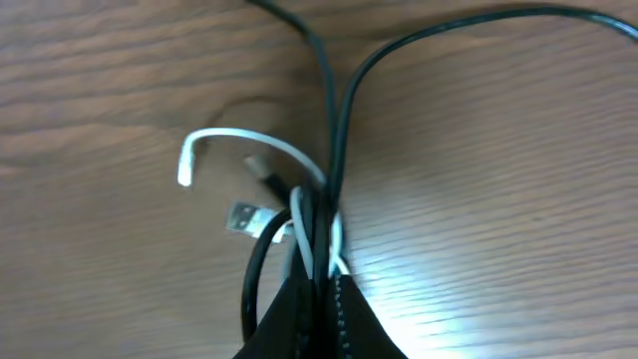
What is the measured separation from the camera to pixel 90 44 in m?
0.176

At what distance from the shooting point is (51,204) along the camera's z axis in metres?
0.184

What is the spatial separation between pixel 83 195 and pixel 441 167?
0.648 ft

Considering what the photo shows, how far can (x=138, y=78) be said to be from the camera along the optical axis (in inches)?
6.90

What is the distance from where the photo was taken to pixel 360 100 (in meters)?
0.166

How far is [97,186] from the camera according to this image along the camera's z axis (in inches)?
7.12

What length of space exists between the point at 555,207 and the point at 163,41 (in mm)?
222

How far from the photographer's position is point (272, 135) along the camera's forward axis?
0.171 metres

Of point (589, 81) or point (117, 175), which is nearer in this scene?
point (589, 81)

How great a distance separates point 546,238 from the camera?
163 mm

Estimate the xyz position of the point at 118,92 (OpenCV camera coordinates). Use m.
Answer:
(-0.112, -0.048, 0.177)

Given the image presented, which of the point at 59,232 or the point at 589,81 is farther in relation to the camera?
the point at 59,232

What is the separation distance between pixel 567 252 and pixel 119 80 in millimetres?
253

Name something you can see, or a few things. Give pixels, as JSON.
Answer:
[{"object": "cables", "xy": [334, 110]}]

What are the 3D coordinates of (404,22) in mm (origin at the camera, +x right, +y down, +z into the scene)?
(42, -79, 162)

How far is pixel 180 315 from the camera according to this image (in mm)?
181

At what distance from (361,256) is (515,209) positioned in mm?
82
